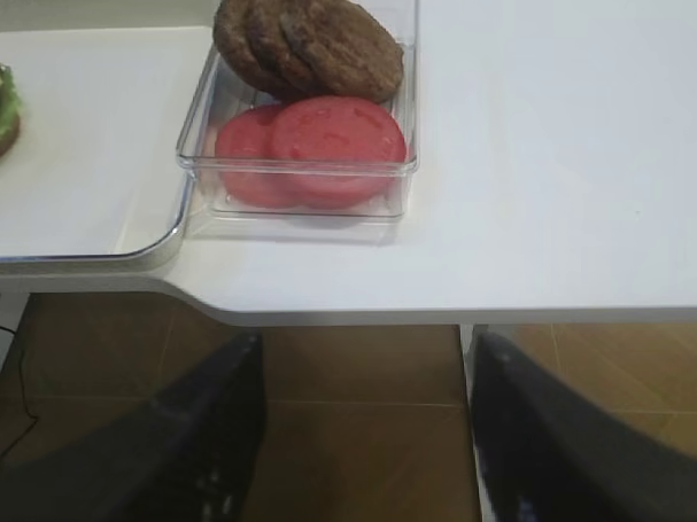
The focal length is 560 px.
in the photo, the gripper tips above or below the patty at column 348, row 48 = Below.
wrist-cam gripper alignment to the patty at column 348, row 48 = Left 1.3 centimeters, then up 6.0 centimeters.
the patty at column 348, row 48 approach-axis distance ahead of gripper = 29.9 centimeters.
